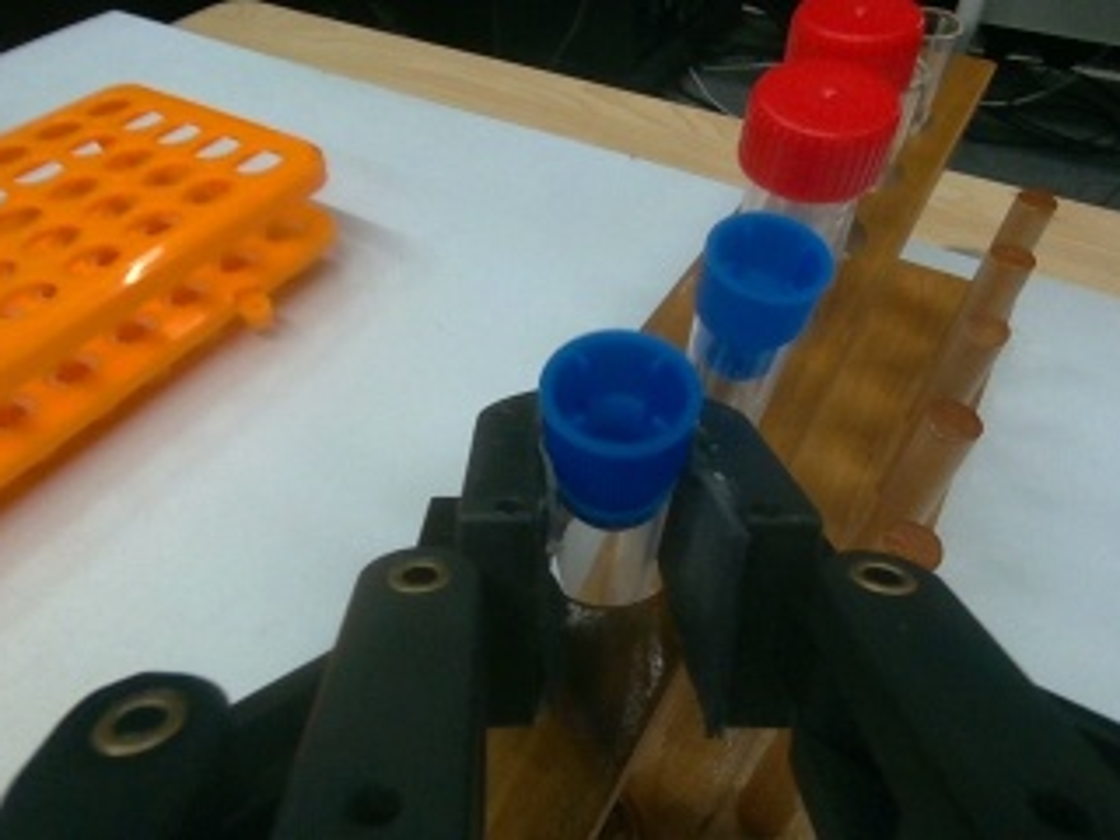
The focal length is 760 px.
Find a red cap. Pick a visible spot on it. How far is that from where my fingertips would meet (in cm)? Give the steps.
Where the fingertips would meet: at (591, 463), depth ≈ 11.2 cm
Red cap: at (824, 117), depth ≈ 10.3 cm
Ahead = object depth - fingertip depth = 10.3 - 11.2 = -0.9 cm
Right of the fingertips ≈ 3.1 cm
Down from the fingertips ≈ -4.8 cm
Straight-line distance = √(ahead² + right² + down²) = √((-0.9)² + 3.1² + (-4.8)²) = 5.8 cm
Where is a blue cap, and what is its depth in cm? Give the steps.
Pixel: (617, 390)
Edge pixels: (621, 330), (621, 526)
Size in pixels = 526 - 330 = 196 px
Real size ≈ 2.2 cm
Depth = focal length × real size / size in pixels = 760 × 2.2 / 196 = 8.5 cm
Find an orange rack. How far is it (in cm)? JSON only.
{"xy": [8, 288], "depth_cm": 22.4}
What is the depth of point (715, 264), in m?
0.093
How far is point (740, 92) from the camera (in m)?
1.725
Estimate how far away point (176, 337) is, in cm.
25.0
